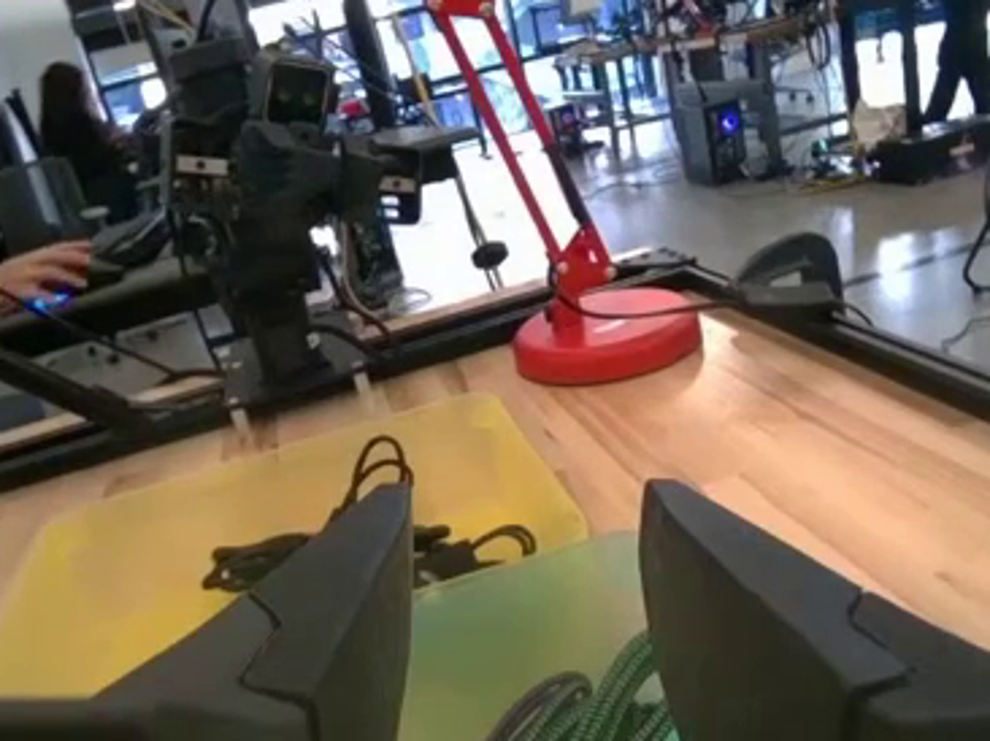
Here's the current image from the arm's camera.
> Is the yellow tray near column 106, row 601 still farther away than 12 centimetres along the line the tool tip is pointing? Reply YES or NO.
YES
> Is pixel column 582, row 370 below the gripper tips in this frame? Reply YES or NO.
NO.
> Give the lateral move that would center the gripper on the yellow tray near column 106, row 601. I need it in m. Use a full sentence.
With respect to the gripper tips, the lateral displacement of the yellow tray near column 106, row 601 is 0.20 metres to the left.
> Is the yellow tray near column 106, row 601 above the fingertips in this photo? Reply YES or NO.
NO.
